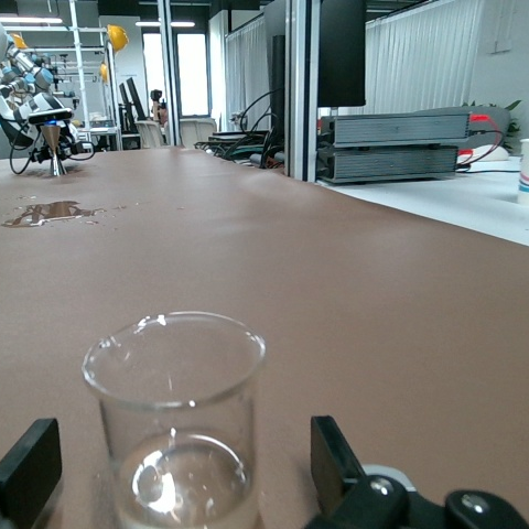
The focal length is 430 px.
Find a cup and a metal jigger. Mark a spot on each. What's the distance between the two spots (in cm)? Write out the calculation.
Cup: at (172, 379), depth ≈ 20.9 cm
Metal jigger: at (50, 131), depth ≈ 96.9 cm
Difference in the image plane ≈ 50.9 cm
Depth difference = 96.9 - 20.9 = 76.0 cm
Distance = √(difference in the image plane² + depth difference²) = √(50.9² + 76.0²) = 91.5 cm
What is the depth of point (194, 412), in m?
0.183
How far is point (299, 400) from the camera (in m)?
0.190
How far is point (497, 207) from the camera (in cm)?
56.7
